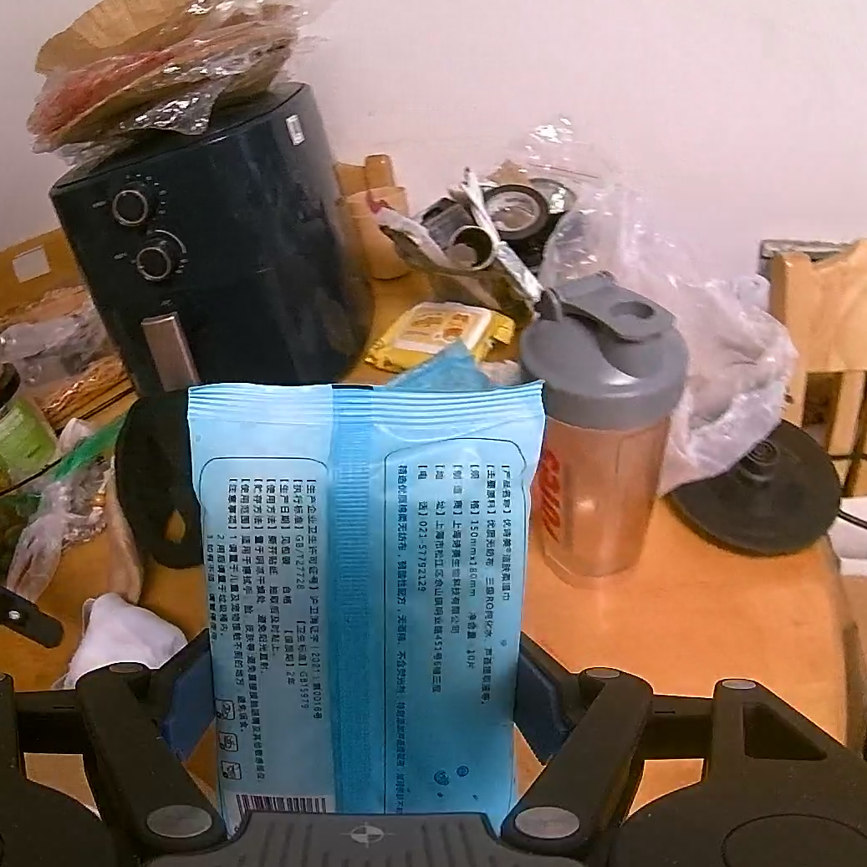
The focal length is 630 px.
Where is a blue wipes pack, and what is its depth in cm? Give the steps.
Position in the image: (366, 517)
Opposite edges: (208, 607), (520, 606)
Size in pixels = sqrt((520 - 208)**2 + (607 - 606)**2) = 312 px
Real size ~ 6.2 cm
Distance from the camera = focal length * real size / size in pixels = 630 * 6.2 / 312 = 12.5 cm
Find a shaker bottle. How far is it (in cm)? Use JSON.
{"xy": [608, 354], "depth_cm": 26.5}
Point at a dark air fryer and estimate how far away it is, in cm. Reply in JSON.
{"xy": [213, 257], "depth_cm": 47.1}
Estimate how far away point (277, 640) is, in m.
0.120
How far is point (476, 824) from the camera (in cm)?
6.1
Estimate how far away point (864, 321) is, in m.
0.385
